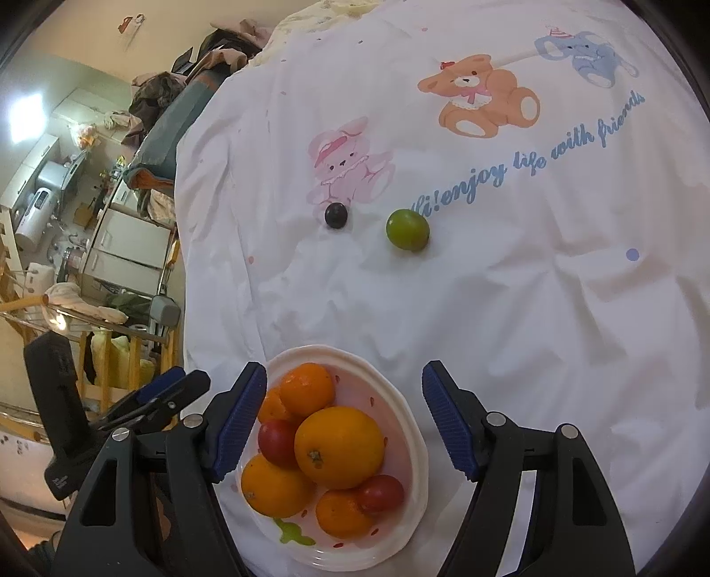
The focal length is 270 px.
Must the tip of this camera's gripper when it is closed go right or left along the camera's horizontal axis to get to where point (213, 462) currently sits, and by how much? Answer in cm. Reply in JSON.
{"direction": "left", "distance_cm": 3.8}

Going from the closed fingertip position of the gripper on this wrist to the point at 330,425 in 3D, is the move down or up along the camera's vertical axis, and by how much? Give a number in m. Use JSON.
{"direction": "down", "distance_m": 0.047}

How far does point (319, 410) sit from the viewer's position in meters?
0.189

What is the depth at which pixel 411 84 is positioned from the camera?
0.241m

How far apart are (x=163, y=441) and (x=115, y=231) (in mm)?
2763

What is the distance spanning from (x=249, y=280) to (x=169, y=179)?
1.157ft

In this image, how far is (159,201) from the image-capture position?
0.706 meters

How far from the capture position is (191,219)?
445 mm

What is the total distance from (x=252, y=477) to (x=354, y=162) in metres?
0.318

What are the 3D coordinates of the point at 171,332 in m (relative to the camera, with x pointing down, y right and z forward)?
(0.209, -0.988, 1.330)

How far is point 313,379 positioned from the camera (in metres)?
0.194

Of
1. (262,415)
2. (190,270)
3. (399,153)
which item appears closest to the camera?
(262,415)

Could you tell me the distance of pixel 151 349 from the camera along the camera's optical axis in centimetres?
175.5

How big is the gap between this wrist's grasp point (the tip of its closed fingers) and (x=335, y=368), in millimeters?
80

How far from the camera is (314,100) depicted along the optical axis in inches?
13.88

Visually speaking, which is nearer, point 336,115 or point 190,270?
point 336,115

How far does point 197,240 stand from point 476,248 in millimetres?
398

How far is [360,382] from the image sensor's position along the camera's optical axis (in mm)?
191

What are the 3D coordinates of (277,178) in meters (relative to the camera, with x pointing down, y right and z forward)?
(-0.156, -0.090, 0.336)

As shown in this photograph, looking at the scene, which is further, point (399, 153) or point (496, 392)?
point (399, 153)

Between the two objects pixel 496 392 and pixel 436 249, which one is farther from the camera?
pixel 436 249

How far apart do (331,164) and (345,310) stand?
0.592 feet

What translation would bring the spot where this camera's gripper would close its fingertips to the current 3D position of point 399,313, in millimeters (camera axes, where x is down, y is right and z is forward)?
(-23, 39, 69)

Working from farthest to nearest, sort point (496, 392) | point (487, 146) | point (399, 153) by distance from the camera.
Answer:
1. point (399, 153)
2. point (487, 146)
3. point (496, 392)

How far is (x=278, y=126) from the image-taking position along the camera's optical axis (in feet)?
1.168

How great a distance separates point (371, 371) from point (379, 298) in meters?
0.060

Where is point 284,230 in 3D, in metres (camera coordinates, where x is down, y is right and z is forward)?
(-0.075, -0.070, 0.305)
